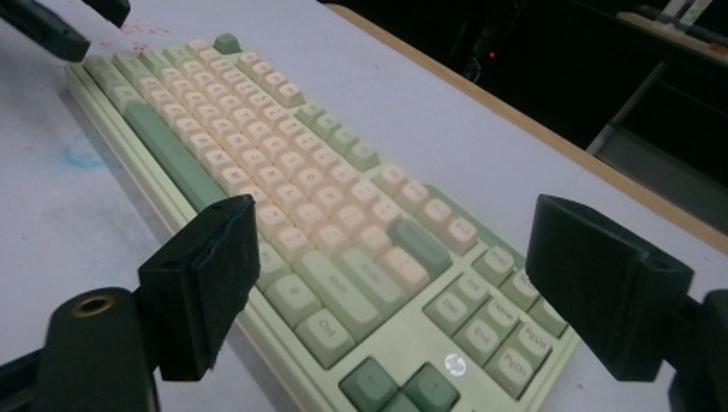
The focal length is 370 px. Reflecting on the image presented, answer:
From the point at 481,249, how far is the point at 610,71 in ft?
5.226

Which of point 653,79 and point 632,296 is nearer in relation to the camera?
point 632,296

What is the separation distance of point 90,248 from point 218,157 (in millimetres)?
83

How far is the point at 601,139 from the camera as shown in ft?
4.837

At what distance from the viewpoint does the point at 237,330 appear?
7.17 inches

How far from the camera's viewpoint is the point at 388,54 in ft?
1.673

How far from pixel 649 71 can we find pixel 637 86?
0.058 m

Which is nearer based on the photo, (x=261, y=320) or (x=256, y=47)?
(x=261, y=320)

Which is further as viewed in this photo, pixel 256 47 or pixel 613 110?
pixel 613 110

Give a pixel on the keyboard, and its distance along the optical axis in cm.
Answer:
(284, 198), 21.4 cm

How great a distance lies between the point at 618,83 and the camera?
1409 mm

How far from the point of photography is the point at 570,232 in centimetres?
8.4

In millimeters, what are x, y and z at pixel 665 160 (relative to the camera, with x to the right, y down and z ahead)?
(1121, -168, 1374)

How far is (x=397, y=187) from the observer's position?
0.240 m

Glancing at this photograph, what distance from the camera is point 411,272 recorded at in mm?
196

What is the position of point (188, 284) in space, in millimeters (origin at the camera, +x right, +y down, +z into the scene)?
(-31, 14, 65)

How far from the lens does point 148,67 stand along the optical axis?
28.6 cm

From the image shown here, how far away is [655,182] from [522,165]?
4.634 ft
